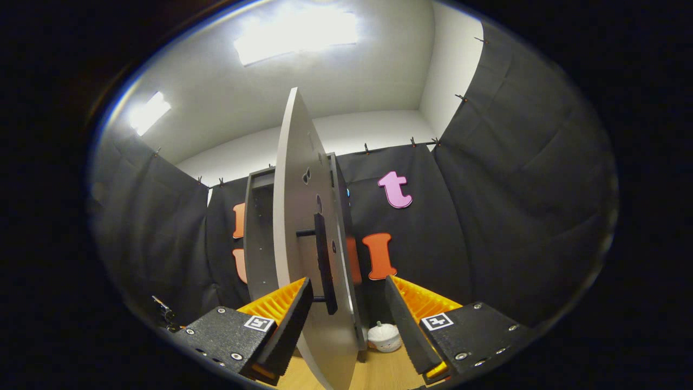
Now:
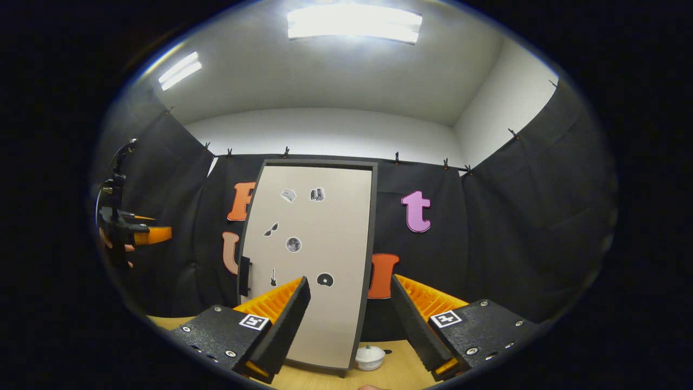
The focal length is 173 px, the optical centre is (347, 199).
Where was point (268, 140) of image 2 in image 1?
[254, 162]
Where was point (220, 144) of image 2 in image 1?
[211, 175]
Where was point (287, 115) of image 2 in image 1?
[267, 131]
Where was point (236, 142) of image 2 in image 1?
[226, 170]
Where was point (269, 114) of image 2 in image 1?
[250, 135]
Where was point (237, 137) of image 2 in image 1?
[226, 166]
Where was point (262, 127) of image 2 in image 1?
[247, 147]
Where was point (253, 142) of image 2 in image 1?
[242, 163]
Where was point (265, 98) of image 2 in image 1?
[241, 121]
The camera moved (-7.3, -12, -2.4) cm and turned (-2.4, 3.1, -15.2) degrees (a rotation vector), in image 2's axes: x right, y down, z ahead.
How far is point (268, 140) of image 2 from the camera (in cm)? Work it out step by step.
In image 1: (254, 162)
Lens distortion: too large to triangulate
Depth ~ 152.3 cm
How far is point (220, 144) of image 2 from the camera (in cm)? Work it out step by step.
In image 1: (211, 175)
Lens distortion: too large to triangulate
Depth ~ 148.4 cm
